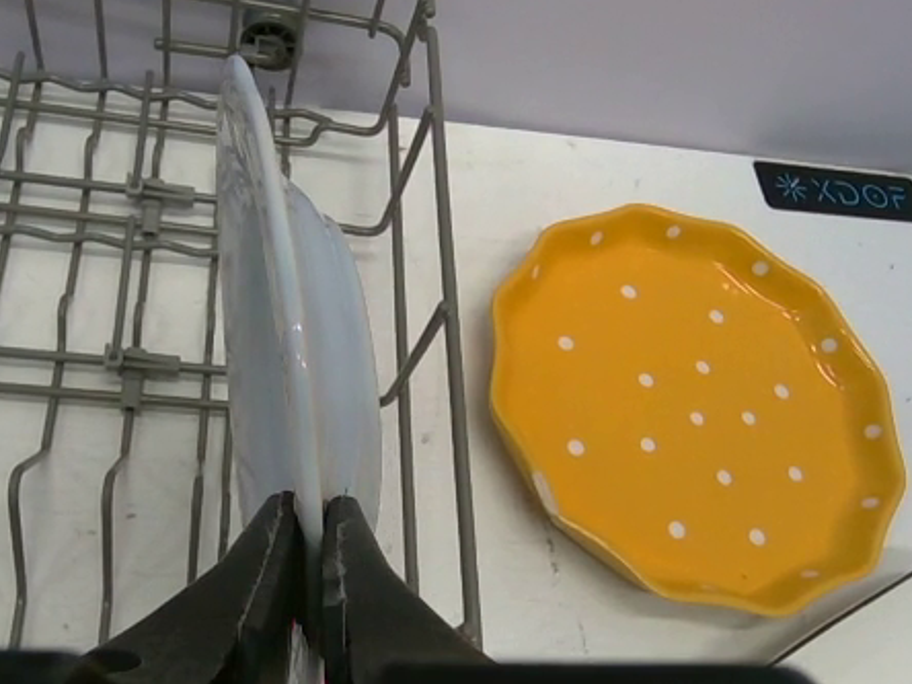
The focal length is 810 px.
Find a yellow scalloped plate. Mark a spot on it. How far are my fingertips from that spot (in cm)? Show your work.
Where the fingertips would meet: pixel (311, 518), depth ~ 14.9 cm
Yellow scalloped plate: pixel (695, 411), depth ~ 36.0 cm
Ahead = object depth - fingertip depth = 36.0 - 14.9 = 21.1 cm
Right of the fingertips ~ 16.3 cm
Down from the fingertips ~ -2.4 cm
Total distance = sqrt(ahead**2 + right**2 + down**2) = sqrt(21.1**2 + 16.3**2 + (-2.4)**2) = 26.8 cm
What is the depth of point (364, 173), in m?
0.389
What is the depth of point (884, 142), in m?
0.458
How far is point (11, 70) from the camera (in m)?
0.367
